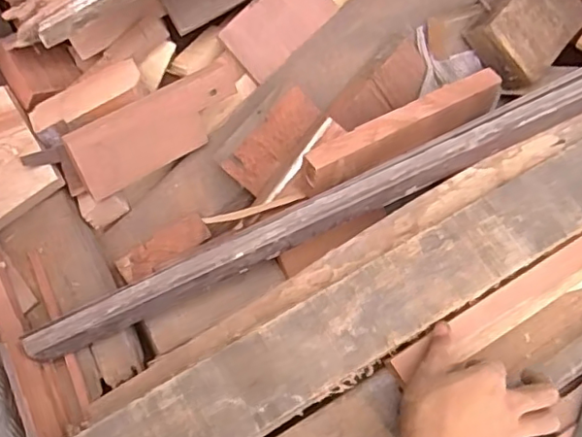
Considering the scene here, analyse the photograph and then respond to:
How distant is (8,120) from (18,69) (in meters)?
0.061

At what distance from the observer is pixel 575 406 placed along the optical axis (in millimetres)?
566

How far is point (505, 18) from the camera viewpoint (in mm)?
655

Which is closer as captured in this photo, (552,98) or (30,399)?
(30,399)

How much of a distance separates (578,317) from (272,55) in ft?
1.408

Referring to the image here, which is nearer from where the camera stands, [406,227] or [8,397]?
[8,397]

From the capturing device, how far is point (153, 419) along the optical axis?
19.42 inches

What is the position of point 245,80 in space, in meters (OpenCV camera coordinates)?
(-0.055, -0.167, 0.716)

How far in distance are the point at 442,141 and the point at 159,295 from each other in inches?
12.31

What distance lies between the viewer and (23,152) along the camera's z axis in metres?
0.622

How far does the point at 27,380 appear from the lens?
0.517 meters

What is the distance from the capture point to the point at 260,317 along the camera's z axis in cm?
56.0

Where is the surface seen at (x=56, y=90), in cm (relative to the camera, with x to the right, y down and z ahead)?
(-26.9, -14.6, 66.2)

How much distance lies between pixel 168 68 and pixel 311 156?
23.6cm

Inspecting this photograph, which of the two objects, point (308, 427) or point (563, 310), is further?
point (563, 310)

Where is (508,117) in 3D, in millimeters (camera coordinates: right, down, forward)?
(216, -100, 608)

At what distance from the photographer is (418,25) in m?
0.720

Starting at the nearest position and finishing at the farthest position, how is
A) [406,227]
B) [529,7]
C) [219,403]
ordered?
[219,403], [406,227], [529,7]

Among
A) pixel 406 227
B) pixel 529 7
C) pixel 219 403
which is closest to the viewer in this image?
pixel 219 403

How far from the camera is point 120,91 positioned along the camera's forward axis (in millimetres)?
636

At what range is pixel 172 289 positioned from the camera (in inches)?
21.60

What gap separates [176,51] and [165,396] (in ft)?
1.357

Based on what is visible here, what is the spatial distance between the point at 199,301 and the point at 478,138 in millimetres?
329
